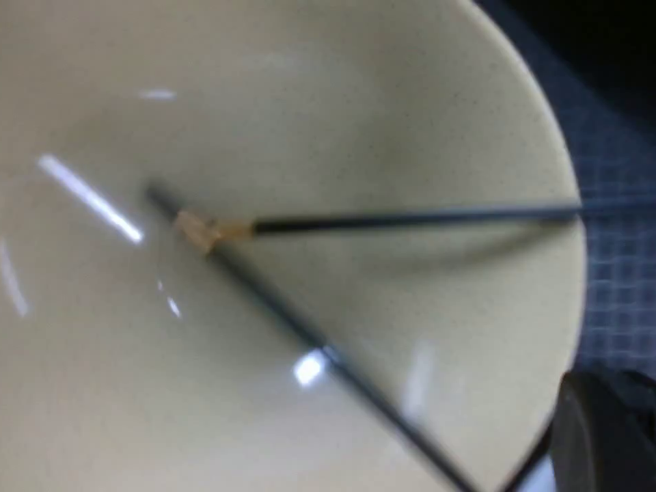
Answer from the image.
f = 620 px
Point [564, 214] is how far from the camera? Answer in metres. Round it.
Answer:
0.18 m
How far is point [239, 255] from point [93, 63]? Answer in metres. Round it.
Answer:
0.09 m
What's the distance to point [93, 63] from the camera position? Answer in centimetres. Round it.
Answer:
22 cm
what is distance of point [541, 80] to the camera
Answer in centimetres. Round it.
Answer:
25 cm
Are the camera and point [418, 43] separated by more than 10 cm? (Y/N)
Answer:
Y
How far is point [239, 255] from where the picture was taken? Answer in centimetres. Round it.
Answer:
26 cm
